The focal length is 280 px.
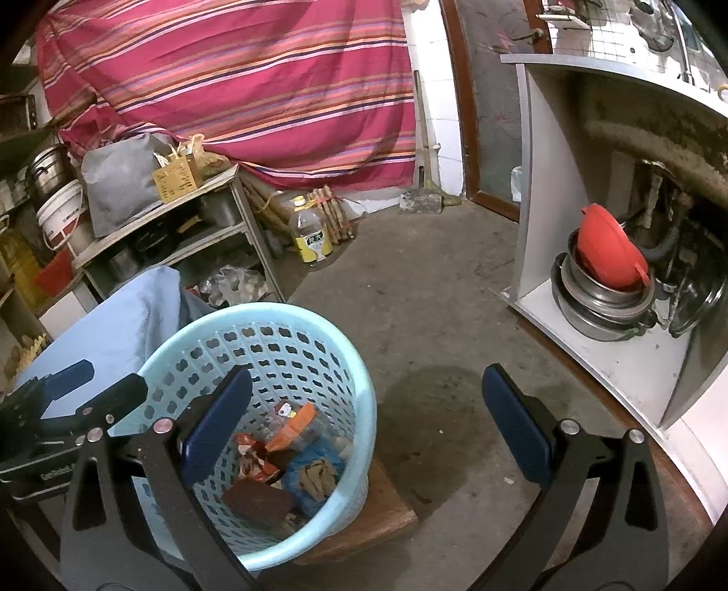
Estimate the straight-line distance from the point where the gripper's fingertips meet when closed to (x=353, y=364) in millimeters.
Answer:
75

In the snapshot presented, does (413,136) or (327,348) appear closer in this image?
(327,348)

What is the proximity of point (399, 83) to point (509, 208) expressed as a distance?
2.874ft

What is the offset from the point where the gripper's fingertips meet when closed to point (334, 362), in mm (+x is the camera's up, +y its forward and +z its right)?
(-30, 119, -27)

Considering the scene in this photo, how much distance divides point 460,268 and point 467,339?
365 millimetres

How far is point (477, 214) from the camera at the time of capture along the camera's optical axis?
142.1cm

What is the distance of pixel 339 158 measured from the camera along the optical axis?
51.32 inches

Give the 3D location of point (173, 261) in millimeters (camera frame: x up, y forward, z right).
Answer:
(107, 891, -724)

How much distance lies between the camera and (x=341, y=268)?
124.9 centimetres

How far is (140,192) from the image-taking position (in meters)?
0.742

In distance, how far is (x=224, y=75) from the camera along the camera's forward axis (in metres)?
0.848

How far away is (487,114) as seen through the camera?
1101 millimetres

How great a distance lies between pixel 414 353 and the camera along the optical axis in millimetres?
836

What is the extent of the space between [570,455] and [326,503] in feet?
0.421

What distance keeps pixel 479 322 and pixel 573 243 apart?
421 mm

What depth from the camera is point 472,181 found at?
4.714ft

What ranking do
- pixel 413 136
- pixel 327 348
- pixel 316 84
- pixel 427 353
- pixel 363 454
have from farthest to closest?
pixel 413 136
pixel 316 84
pixel 427 353
pixel 327 348
pixel 363 454

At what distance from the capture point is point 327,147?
1244mm

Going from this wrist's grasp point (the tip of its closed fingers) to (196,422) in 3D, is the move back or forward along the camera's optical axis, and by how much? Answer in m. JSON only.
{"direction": "back", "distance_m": 0.061}

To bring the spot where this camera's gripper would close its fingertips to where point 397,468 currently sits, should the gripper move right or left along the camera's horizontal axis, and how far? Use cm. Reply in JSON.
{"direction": "right", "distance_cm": 8.2}

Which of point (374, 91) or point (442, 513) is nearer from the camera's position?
point (442, 513)

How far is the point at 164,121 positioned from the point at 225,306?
0.911m

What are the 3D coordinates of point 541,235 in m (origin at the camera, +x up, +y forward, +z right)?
(0.134, 0.591, 0.443)

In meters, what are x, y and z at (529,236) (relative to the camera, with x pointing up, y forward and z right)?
(0.126, 0.573, 0.393)

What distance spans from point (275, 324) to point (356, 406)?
138 mm

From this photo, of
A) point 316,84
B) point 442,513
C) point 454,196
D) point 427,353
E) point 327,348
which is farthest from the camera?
point 454,196
